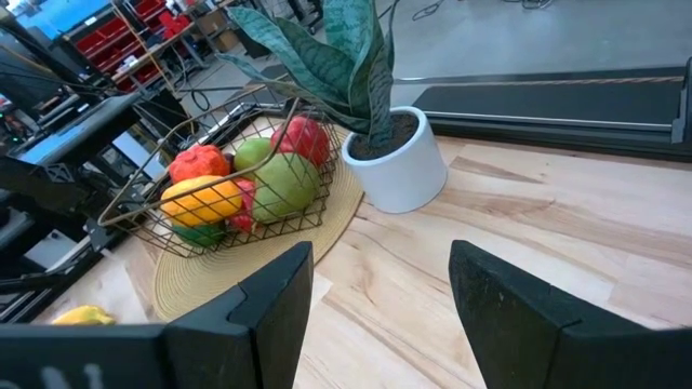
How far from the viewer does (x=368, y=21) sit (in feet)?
0.90

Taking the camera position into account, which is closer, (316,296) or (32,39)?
(316,296)

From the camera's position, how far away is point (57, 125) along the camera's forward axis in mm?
1307

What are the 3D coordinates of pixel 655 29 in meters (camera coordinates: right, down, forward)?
(1.626, -0.903, 1.863)

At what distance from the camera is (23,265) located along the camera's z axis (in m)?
0.95

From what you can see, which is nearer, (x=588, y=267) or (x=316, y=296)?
(x=588, y=267)

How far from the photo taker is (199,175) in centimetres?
47.5

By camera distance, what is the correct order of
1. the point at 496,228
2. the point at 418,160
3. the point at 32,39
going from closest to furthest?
the point at 496,228 → the point at 418,160 → the point at 32,39

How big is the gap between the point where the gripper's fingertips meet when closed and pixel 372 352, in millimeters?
212

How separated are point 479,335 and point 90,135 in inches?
50.71

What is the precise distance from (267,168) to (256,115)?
44.0 centimetres

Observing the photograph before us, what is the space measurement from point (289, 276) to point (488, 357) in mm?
50

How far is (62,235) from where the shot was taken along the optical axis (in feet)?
3.23

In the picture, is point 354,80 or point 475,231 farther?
point 475,231

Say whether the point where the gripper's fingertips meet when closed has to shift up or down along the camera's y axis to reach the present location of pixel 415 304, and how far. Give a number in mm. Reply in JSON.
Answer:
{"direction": "down", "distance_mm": 73}

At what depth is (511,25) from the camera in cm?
263.7

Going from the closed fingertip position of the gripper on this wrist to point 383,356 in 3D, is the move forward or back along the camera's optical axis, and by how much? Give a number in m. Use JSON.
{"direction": "forward", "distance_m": 0.176}

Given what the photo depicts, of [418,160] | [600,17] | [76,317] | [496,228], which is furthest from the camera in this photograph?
[600,17]

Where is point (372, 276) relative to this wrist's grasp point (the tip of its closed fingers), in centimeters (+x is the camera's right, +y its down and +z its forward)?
(1.1, 5.8, 23.9)

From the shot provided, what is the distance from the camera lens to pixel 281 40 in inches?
13.03

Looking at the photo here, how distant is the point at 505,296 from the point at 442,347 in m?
0.22

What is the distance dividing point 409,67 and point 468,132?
2.72 meters

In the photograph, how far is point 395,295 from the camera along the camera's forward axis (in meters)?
0.32

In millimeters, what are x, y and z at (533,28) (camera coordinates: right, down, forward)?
(1288, -1200, 2460)

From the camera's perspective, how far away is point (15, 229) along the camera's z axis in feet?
3.06

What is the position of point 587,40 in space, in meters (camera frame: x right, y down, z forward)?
(1.407, -0.941, 2.071)

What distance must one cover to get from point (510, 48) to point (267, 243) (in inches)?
100.29
